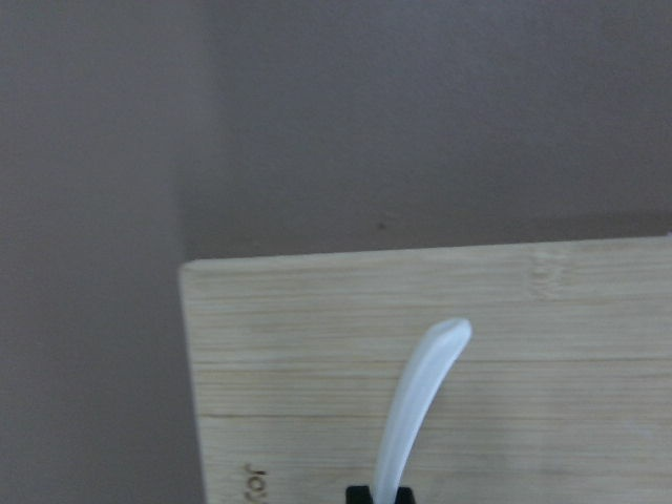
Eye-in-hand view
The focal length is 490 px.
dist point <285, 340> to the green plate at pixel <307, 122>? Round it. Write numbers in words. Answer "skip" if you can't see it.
skip
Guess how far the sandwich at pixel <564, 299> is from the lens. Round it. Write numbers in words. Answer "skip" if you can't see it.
skip
